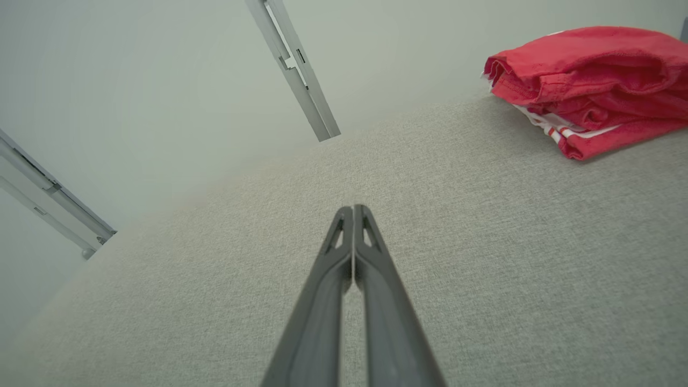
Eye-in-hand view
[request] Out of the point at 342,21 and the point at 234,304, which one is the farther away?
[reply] the point at 342,21
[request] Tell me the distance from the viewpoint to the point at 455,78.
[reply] 0.704 meters
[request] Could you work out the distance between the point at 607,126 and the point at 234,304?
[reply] 0.366 meters
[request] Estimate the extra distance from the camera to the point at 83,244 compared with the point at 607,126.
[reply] 0.799 meters
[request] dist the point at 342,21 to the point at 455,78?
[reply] 0.328 meters
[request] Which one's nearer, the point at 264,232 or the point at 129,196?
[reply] the point at 264,232
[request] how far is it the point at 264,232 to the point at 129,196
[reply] 1.013 meters
